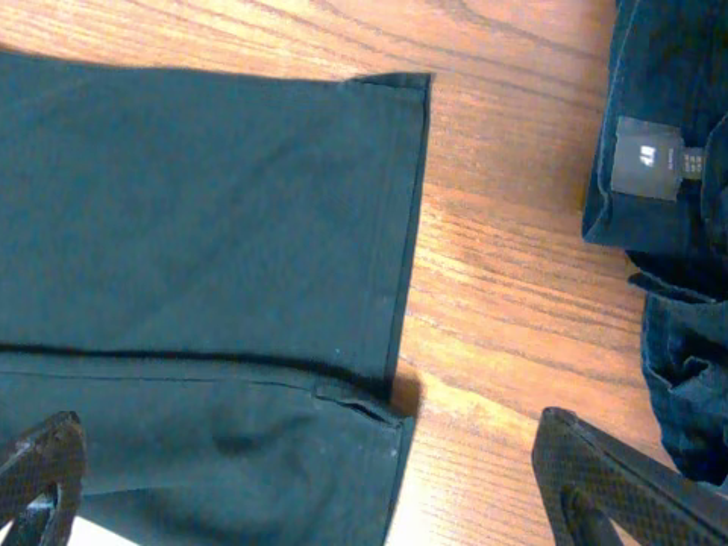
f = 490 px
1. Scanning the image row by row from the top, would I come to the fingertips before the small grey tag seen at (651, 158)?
nope
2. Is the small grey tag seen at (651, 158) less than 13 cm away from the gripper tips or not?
nope
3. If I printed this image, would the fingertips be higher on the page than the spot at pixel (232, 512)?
yep
